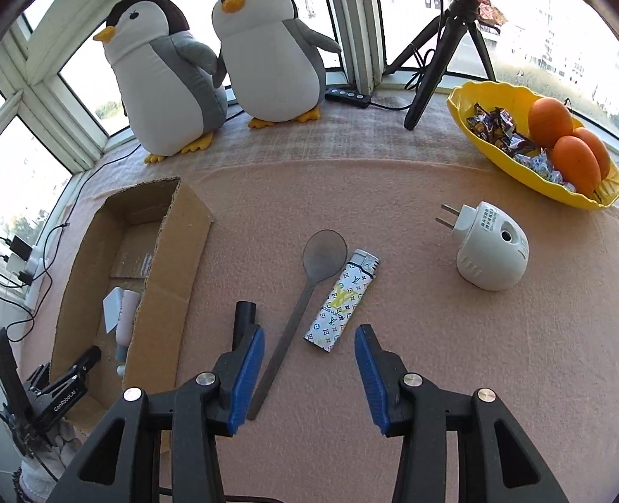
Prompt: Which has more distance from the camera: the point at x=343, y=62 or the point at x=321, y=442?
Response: The point at x=343, y=62.

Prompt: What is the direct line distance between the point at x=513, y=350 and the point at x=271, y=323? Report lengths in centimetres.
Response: 19.9cm.

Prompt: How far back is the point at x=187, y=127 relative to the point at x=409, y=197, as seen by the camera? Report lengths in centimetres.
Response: 9.2cm.

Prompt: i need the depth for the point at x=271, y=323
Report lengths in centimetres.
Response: 19.6cm.

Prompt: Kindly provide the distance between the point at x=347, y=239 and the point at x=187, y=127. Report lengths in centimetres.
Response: 29.4cm.

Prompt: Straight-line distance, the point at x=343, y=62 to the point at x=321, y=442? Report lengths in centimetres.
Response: 45.6cm.

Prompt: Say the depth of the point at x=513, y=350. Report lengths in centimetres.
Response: 14.1cm.

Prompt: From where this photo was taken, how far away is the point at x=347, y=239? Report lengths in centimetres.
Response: 21.8cm.

